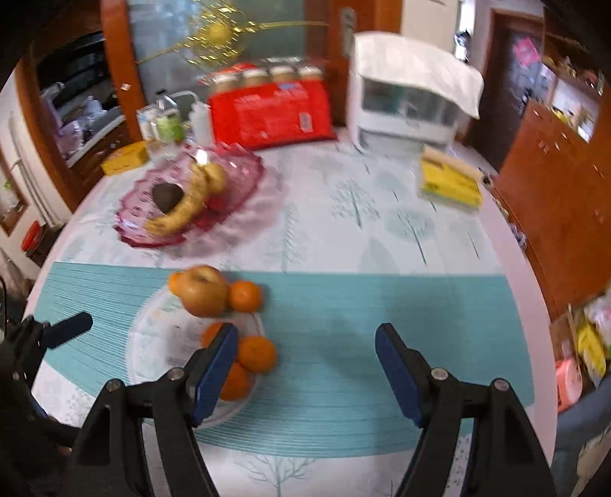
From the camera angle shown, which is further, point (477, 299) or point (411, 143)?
point (411, 143)

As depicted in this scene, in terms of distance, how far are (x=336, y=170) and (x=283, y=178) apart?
11.0 centimetres

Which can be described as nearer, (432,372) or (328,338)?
(432,372)

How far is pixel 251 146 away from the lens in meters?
0.501

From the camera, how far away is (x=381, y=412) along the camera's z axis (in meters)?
0.199

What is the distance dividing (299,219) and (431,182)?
0.254 m

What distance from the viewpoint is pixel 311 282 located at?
305mm

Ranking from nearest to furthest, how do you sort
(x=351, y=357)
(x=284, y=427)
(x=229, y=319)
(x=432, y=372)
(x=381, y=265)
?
(x=432, y=372) → (x=284, y=427) → (x=351, y=357) → (x=229, y=319) → (x=381, y=265)

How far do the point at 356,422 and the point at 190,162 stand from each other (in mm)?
522

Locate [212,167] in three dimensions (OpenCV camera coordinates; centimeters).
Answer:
(-16.1, -14.4, 37.2)

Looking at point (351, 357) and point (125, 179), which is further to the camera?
point (125, 179)

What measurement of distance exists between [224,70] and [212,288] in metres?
0.519

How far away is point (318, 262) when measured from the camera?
1.063 ft

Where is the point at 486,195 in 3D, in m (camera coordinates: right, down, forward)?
(0.439, -0.137, 0.440)

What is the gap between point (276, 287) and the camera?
301mm

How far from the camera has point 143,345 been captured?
0.796 feet

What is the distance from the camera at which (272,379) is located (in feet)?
0.746

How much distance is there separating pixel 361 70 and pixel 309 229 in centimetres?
31.6

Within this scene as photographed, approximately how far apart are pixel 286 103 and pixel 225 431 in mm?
598

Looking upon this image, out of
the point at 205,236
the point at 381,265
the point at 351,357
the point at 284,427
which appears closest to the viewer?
the point at 284,427

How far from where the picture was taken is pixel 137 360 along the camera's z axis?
0.227 meters

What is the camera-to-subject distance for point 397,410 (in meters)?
0.199

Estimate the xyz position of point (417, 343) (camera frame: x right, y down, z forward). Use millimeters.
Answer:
(138, 114, 248)
